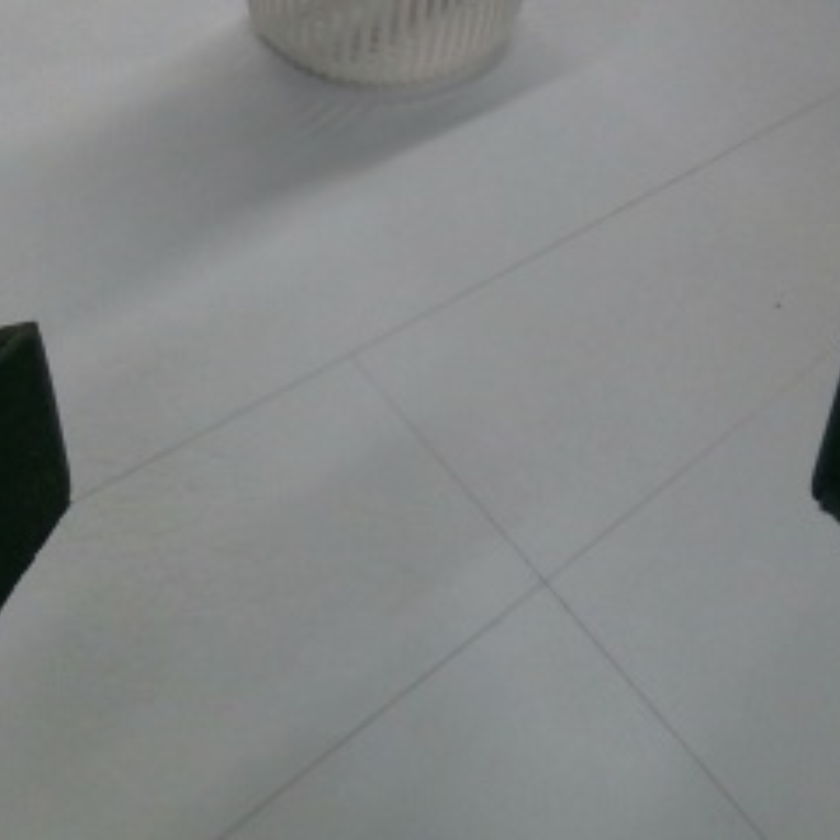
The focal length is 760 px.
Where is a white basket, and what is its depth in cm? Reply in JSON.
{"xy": [386, 36], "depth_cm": 29.5}
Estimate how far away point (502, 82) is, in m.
0.333
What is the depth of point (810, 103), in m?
0.355
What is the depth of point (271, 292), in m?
0.256
